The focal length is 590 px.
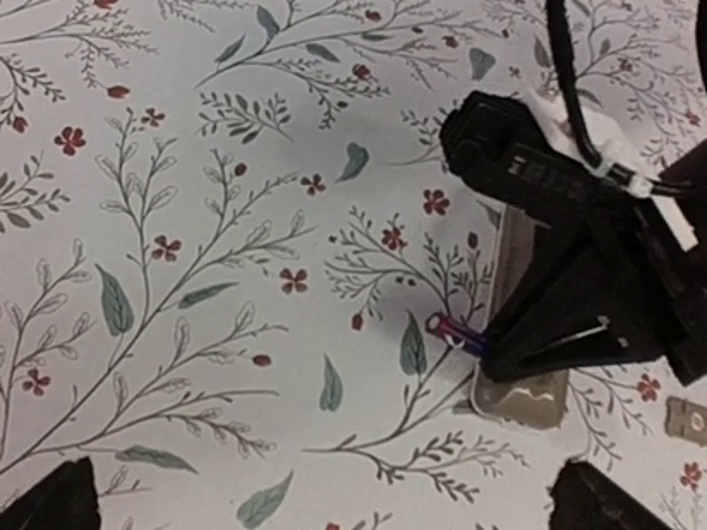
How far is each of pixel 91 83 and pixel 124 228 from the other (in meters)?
0.092

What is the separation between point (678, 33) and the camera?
47.8 centimetres

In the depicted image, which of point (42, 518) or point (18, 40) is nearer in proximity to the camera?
point (42, 518)

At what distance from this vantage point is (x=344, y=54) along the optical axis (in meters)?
0.341

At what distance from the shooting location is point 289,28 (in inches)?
13.28

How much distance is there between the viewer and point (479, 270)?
30.9cm

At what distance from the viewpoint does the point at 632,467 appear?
290 mm

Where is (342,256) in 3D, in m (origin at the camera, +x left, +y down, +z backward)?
(0.006, -0.004, -0.290)

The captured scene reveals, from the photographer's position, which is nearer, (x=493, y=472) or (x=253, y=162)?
(x=493, y=472)

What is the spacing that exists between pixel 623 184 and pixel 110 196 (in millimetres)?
227

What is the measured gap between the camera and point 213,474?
0.771 feet

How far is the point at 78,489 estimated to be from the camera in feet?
0.290

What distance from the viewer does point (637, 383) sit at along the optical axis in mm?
311

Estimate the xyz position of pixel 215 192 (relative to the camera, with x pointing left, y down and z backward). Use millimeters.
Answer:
(69, -35, -284)

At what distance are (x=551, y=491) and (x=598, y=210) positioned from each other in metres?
0.148

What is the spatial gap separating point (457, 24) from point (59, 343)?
0.323 m

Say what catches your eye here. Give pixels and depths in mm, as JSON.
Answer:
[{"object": "remote control", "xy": [522, 395], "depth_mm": 274}]

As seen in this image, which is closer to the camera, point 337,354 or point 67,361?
point 67,361
